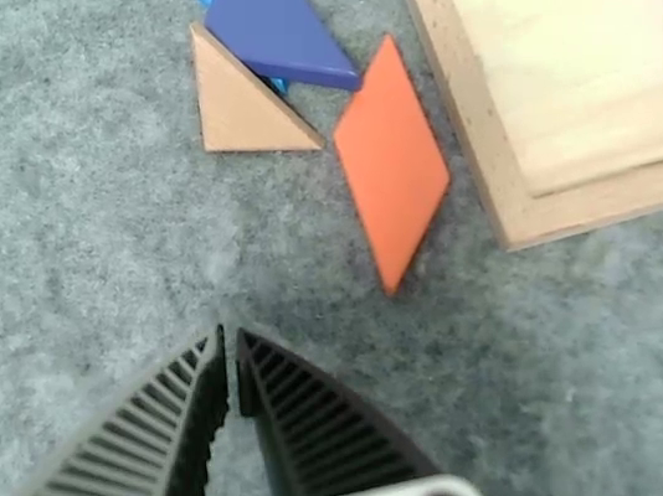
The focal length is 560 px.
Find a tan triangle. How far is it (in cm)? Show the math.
Pixel: (241, 109)
Opposite edges: (203, 143), (261, 81)
Apparent size = √((261 - 203)² + (143 - 81)²) = 85 px
True size ≈ 2.2 cm
Distance from the camera = focal length × true size / apparent size = 560 × 2.2 / 85 = 14.5 cm
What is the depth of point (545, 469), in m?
0.13
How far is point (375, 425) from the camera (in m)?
0.09
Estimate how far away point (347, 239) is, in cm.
14.6
